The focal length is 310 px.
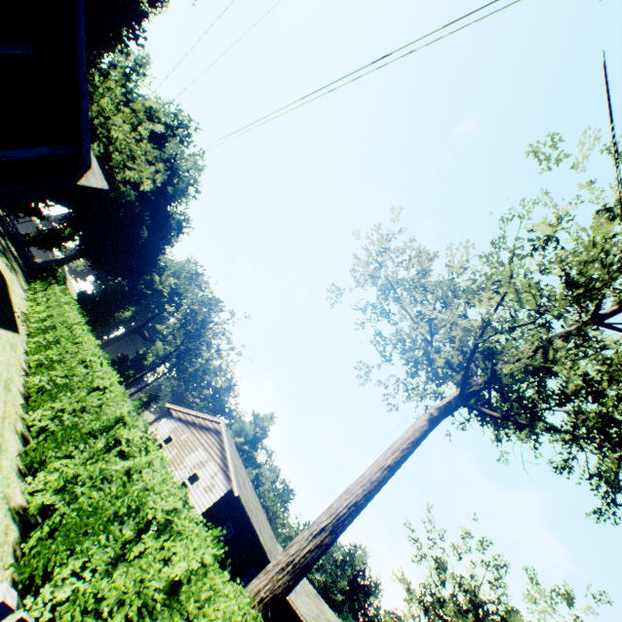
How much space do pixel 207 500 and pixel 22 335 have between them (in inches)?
500

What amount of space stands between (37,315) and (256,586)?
19184 mm

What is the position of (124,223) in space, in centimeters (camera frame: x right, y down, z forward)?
(-2901, -1355, 4846)

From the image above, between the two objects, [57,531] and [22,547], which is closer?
[57,531]

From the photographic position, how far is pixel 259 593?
5855 millimetres

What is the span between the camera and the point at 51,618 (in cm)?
474

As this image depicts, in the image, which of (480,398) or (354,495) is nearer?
(354,495)

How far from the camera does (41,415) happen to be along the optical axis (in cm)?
817

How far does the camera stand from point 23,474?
6557 mm

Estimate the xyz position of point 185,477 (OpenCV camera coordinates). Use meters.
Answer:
(-7.98, 10.58, 19.86)

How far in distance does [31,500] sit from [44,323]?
528 inches

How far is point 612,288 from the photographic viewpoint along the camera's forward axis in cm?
984

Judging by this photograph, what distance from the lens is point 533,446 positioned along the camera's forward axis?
312 inches

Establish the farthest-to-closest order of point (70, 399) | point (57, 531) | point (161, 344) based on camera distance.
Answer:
point (161, 344), point (70, 399), point (57, 531)

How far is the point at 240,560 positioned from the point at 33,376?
57.5 feet

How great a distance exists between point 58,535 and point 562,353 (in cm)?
1016

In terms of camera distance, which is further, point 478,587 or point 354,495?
point 478,587

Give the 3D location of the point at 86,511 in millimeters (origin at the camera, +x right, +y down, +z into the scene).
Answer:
(-3439, 3066, 4773)

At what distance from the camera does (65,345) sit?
12155mm

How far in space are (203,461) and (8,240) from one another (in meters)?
35.5

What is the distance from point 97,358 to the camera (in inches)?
423

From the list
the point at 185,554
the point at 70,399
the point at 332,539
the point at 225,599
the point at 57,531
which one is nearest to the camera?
the point at 225,599

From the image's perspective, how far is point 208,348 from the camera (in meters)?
55.6
